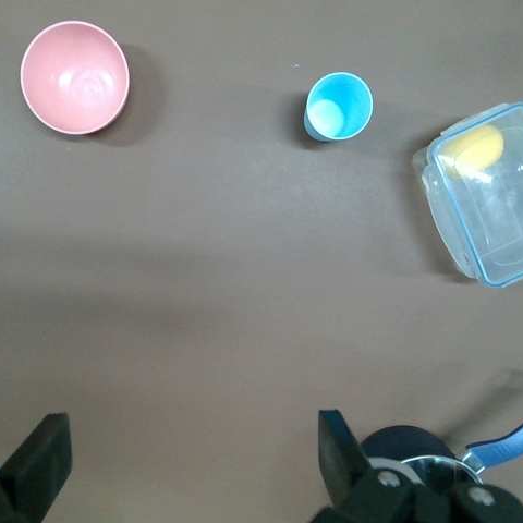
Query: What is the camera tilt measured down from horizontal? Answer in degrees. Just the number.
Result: 82
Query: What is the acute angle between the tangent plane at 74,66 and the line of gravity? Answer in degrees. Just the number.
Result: 67
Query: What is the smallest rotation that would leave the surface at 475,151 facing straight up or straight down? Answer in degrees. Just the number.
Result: 9
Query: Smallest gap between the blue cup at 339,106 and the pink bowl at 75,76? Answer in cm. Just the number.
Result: 22
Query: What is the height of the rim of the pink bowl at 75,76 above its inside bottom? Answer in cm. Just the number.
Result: 3
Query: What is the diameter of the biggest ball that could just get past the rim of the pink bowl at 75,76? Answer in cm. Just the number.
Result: 12
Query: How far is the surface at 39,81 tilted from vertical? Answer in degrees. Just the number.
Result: 46
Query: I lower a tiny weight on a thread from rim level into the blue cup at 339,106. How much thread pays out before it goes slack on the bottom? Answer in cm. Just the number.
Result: 7
